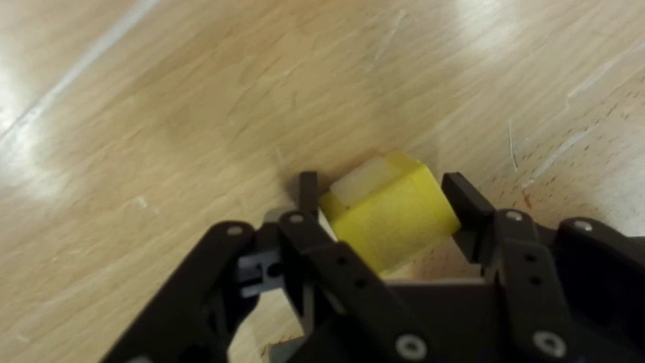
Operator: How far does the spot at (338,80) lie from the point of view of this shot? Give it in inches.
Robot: It's roughly 5.7 in from the lens.
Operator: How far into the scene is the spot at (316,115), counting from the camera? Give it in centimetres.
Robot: The depth is 14.8 cm.
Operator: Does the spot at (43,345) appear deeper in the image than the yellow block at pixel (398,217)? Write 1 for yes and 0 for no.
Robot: 1
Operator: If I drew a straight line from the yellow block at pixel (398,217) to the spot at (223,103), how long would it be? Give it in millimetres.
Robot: Best guess: 77 mm.
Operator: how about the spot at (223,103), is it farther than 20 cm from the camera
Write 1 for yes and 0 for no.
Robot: 0
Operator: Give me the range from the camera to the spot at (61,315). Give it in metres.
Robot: About 0.154 m from the camera.
